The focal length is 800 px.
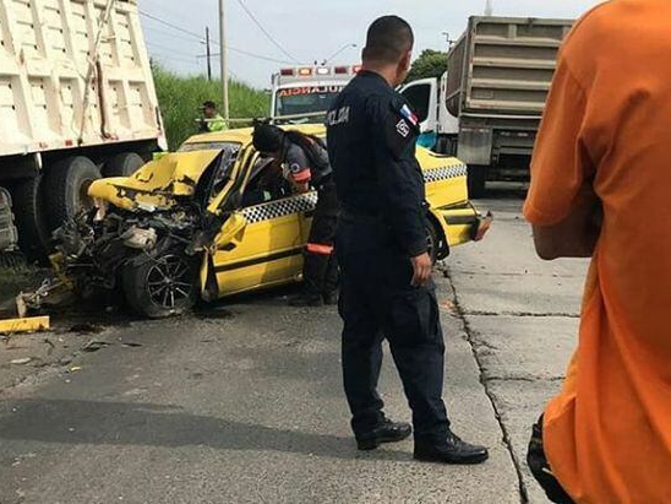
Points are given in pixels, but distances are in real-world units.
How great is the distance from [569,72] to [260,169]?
5844 mm

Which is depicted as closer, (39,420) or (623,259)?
(623,259)

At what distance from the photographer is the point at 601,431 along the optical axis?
146 centimetres

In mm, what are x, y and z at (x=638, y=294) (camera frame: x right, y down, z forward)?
(521, 74, 1396)

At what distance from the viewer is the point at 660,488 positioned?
139cm

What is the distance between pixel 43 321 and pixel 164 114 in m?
18.9

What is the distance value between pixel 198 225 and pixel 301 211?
0.94 m

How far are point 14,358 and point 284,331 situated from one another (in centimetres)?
198

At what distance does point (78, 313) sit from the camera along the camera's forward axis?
686 cm

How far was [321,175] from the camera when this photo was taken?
6.74m

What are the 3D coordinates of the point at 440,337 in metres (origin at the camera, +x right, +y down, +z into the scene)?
(0.49, 0.40, 3.73)

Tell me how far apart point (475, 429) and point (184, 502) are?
1.58 metres

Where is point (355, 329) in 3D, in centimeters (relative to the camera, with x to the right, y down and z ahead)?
(10, 37, 384)

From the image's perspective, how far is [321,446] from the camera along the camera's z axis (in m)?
4.01

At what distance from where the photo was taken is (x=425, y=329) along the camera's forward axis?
3.64m

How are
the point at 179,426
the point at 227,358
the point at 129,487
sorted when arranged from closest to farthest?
the point at 129,487
the point at 179,426
the point at 227,358

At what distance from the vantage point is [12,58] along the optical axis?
792 centimetres

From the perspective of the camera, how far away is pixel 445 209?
7639 millimetres

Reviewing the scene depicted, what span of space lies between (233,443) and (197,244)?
2750 mm

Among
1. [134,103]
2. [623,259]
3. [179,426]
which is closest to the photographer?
[623,259]

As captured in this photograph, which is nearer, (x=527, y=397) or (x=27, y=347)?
(x=527, y=397)

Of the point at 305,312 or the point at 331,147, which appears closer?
the point at 331,147

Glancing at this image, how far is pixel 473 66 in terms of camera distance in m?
13.6
